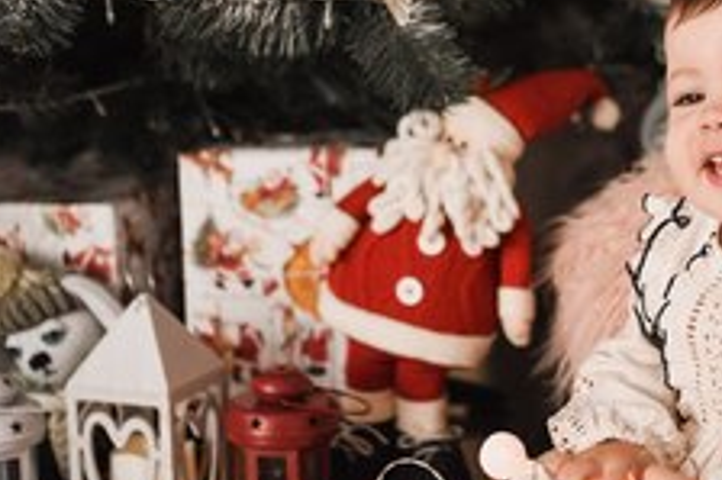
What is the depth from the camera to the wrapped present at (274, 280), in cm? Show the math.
Opposite edges: (326, 144), (328, 385)
Actual size across the line of sight ~ 30.6 cm
Size in pixels = sqrt((328 - 326)**2 + (385 - 144)**2) = 241 px
Focal length ~ 1930 px
Distance = focal length * actual size / size in pixels = 1930 * 30.6 / 241 = 245.1 cm
